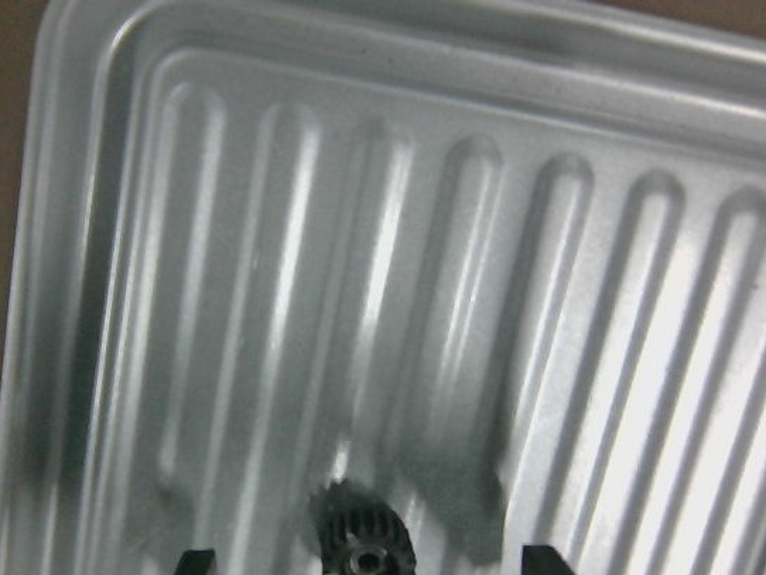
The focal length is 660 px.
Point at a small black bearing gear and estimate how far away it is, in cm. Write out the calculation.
Position in the image: (363, 537)
Edge pixels: (321, 550), (410, 541)
Size in pixels = √((410 − 321)² + (550 − 541)²) = 89 px
Real size ≈ 2.1 cm
Depth = focal length × real size / size in pixels = 660 × 2.1 / 89 = 15.6 cm
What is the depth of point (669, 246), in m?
0.145
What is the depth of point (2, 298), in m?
0.149
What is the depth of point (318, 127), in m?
0.140
